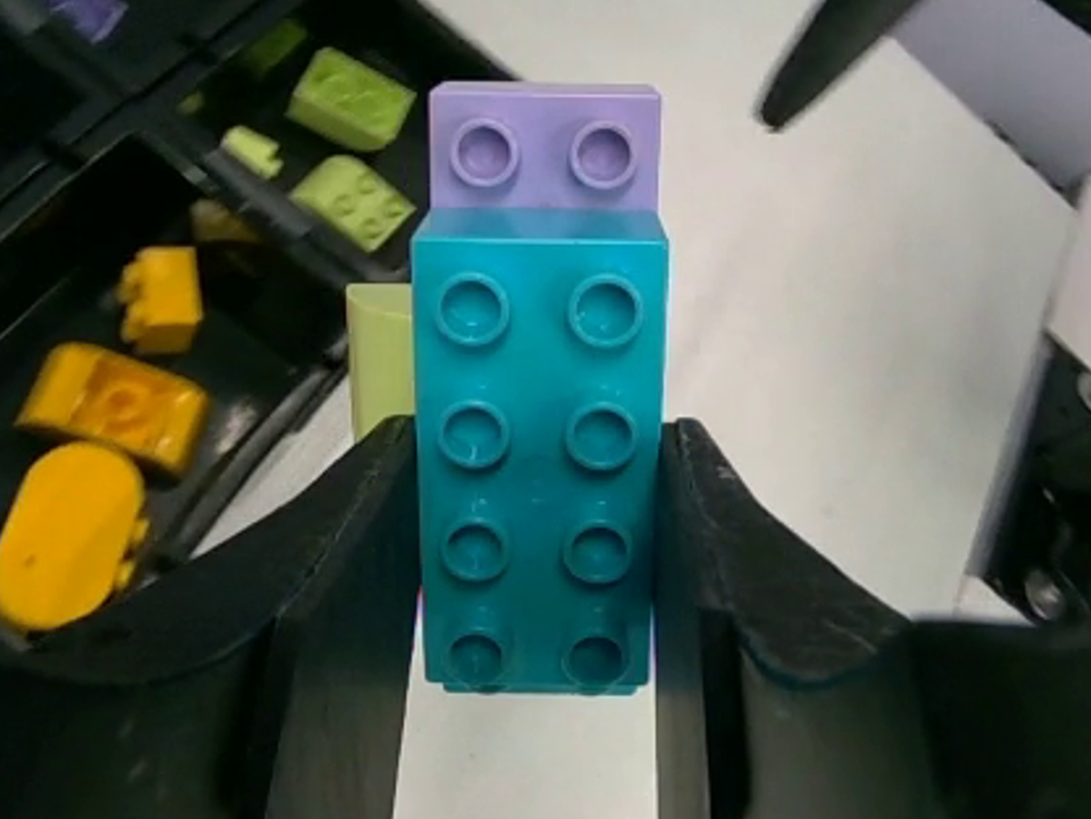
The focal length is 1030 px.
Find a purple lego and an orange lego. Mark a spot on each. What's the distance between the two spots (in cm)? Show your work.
Purple lego: at (507, 143), depth ~ 13.3 cm
Orange lego: at (93, 392), depth ~ 37.6 cm
Difference across the image ~ 17.3 cm
Depth difference = 37.6 - 13.3 = 24.3 cm
Distance = sqrt(difference across the image**2 + depth difference**2) = sqrt(17.3**2 + 24.3**2) = 29.8 cm
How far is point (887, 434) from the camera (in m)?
0.585
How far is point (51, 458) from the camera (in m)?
0.350
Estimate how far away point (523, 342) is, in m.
0.124
